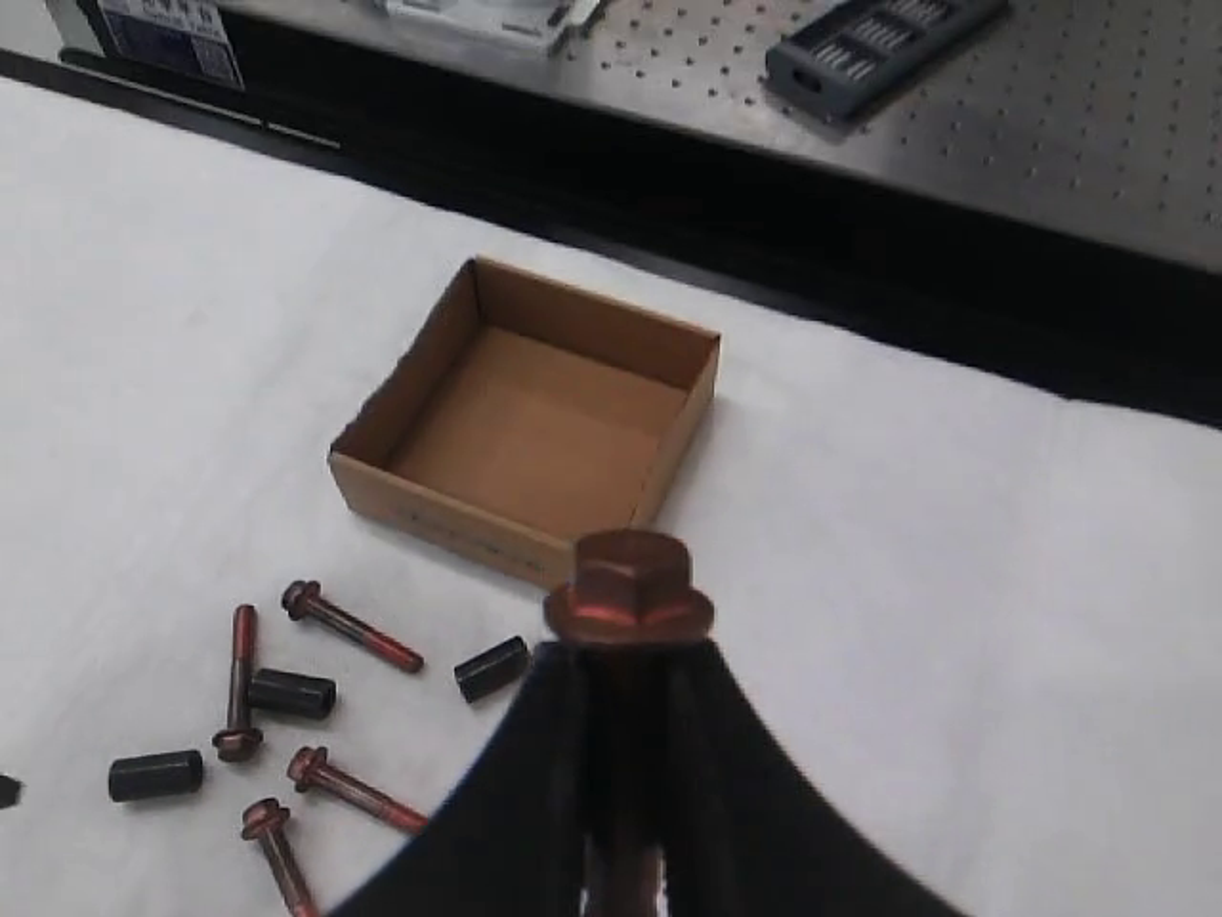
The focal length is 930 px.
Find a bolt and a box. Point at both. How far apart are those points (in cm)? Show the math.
Bolt: pixel (631, 591), depth ≈ 10.1 cm
Box: pixel (535, 421), depth ≈ 52.9 cm
Gap across the image ≈ 5.2 cm
Depth gap = 52.9 - 10.1 = 42.8 cm
Straight-line distance = √(gap across the image² + depth gap²) = √(5.2² + 42.8²) = 43.1 cm
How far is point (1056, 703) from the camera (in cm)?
44.5
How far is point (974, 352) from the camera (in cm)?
56.7
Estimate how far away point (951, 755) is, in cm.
43.1
